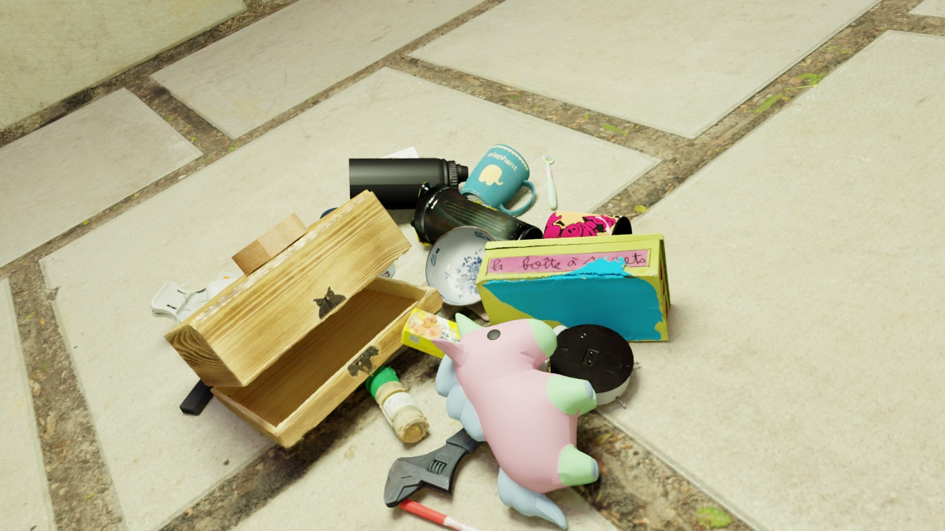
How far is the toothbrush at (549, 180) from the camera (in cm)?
112.6
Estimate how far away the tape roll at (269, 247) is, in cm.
83.2
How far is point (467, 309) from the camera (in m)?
0.958
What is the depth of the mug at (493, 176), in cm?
110.4
